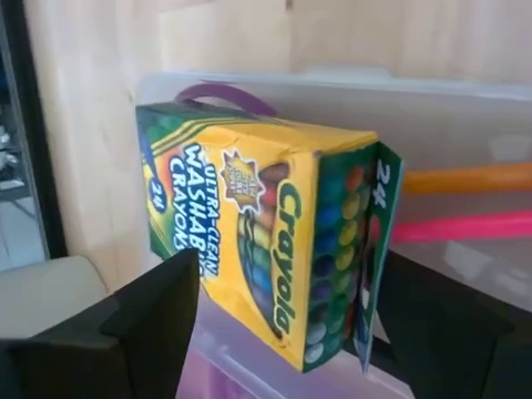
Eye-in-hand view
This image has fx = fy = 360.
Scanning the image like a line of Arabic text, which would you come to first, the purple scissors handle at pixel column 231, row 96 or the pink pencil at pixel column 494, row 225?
The pink pencil.
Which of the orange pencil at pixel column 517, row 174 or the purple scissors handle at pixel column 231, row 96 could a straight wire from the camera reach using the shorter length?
The orange pencil.
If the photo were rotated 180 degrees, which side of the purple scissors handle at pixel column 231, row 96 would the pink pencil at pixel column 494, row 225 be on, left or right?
Left.
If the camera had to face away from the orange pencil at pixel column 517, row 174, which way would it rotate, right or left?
Left.
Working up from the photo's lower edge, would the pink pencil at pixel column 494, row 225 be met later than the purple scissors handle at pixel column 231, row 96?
No.
